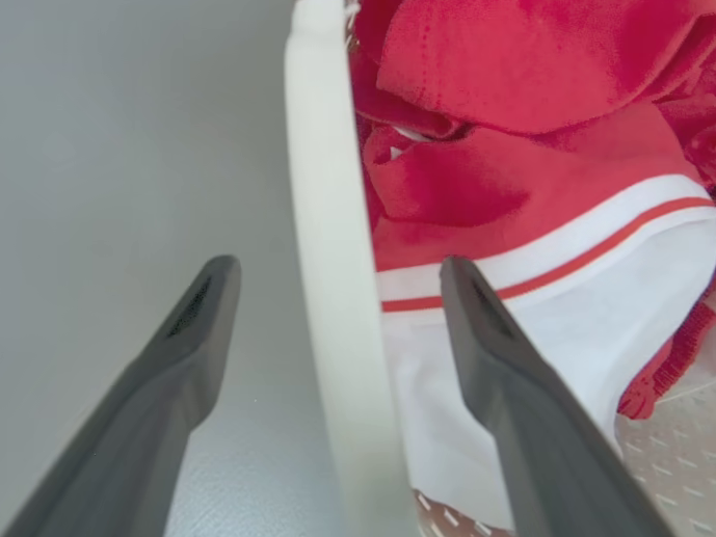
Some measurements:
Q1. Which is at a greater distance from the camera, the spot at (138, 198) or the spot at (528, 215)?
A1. The spot at (138, 198)

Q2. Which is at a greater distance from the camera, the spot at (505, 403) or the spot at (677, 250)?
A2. The spot at (677, 250)

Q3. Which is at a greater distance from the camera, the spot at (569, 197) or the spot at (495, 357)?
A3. The spot at (569, 197)

